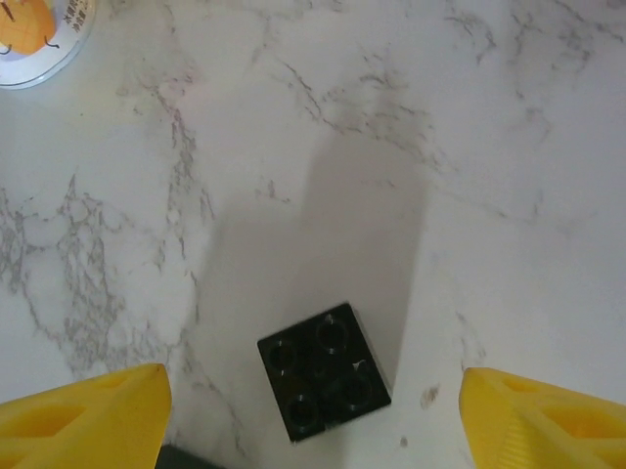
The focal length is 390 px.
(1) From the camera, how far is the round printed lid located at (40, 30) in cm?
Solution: 18.2
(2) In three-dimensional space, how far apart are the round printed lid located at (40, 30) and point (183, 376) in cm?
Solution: 17.6
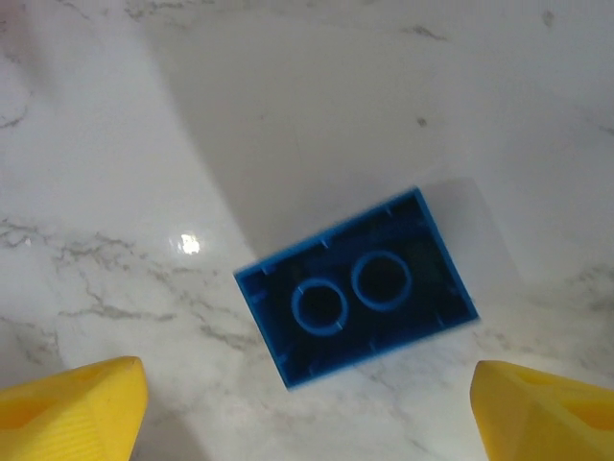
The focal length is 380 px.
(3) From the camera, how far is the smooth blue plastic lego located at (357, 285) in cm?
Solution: 8.6
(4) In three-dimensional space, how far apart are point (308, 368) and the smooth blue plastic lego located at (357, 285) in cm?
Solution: 2.4
